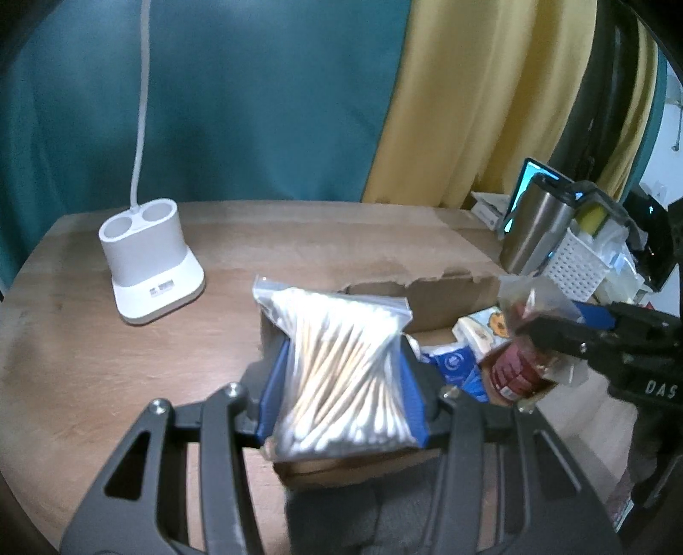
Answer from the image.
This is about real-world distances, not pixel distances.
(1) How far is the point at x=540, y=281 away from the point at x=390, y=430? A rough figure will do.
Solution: 122 mm
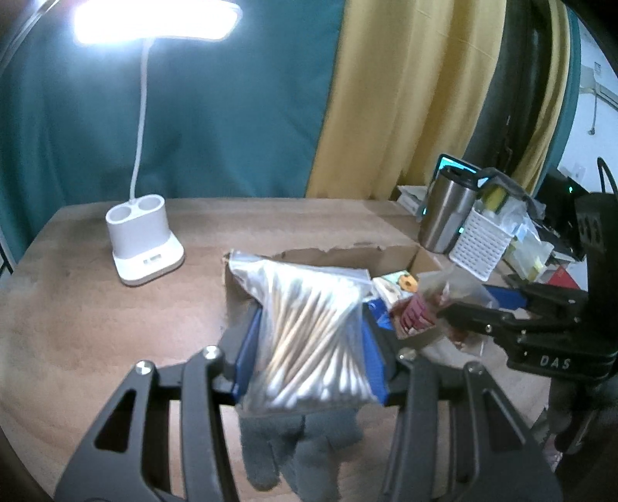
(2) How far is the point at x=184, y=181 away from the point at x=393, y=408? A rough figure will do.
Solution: 491 mm
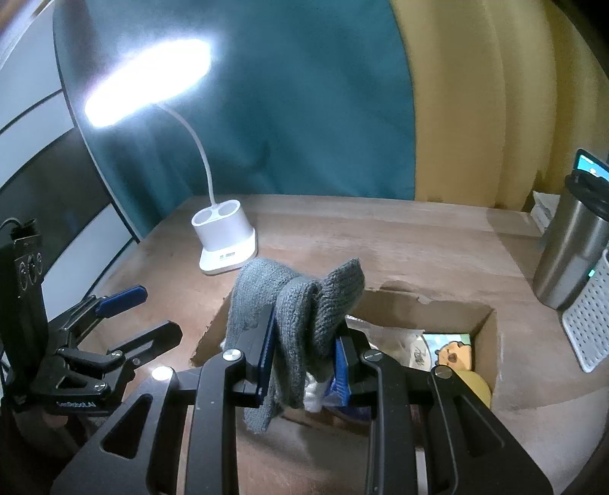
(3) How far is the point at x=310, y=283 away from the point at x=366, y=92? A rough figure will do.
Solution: 318 mm
